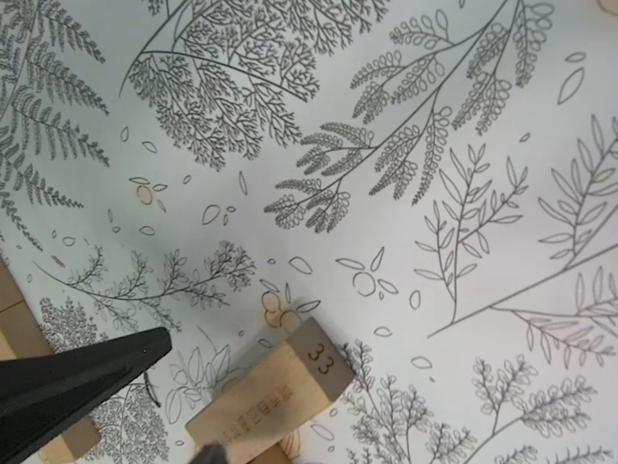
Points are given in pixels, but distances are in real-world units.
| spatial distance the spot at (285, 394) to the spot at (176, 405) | 8.5 cm |
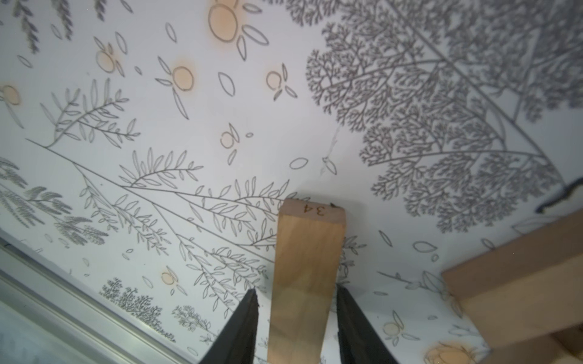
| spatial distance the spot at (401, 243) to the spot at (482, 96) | 5.5 cm |
